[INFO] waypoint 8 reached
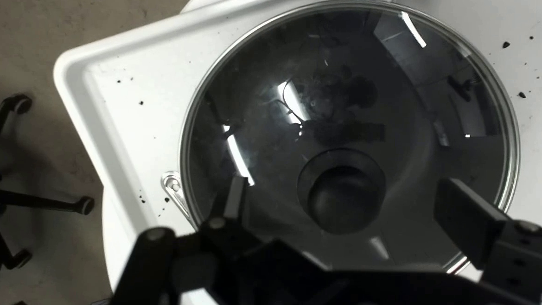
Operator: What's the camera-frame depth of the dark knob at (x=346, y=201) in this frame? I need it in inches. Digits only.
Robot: 8.1
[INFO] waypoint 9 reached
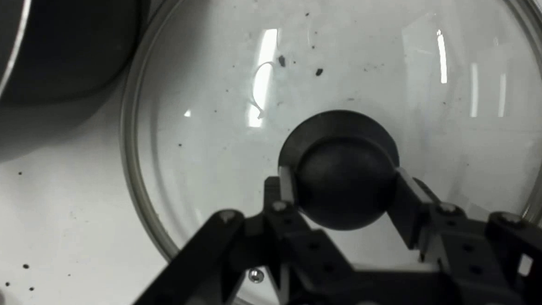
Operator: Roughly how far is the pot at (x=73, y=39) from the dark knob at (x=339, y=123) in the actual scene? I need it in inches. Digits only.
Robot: 4.5
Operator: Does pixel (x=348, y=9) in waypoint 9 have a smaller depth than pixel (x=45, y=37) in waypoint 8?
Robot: yes
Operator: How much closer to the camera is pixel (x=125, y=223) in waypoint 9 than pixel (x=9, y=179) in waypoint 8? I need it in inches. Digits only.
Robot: 41.0
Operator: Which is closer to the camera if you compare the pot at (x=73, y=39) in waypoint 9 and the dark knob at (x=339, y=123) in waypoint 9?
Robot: pot
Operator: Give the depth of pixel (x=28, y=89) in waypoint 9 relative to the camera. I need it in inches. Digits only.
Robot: 4.8
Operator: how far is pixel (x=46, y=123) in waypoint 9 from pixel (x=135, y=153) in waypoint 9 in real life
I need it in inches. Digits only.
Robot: 2.7
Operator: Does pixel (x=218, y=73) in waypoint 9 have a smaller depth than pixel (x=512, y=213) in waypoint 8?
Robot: yes
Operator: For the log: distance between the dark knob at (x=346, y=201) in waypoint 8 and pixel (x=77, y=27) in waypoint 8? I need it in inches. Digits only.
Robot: 46.0
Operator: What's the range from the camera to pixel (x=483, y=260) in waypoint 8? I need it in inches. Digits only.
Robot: 5.0
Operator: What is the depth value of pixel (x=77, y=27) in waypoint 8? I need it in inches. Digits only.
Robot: 42.5
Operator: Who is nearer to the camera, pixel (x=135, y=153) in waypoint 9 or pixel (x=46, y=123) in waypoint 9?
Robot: pixel (x=46, y=123) in waypoint 9
